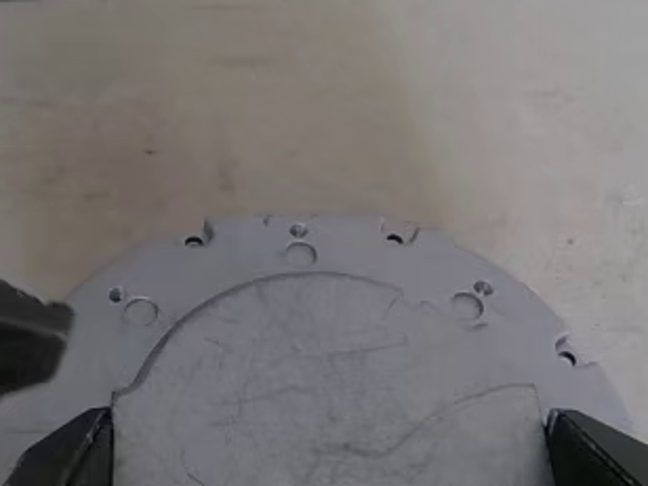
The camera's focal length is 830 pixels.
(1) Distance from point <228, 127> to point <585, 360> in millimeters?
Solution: 93 mm
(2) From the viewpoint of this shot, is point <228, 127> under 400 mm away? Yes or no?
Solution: yes
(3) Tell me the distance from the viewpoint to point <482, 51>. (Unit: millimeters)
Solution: 203 mm
